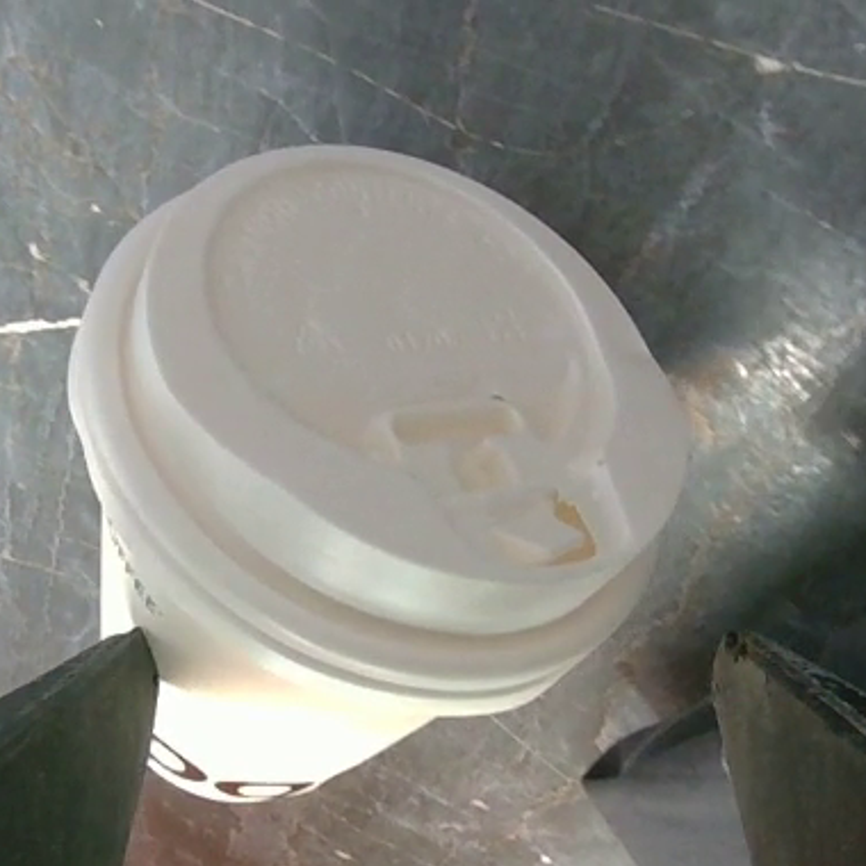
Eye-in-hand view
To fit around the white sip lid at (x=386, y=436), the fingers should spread 7.7cm.
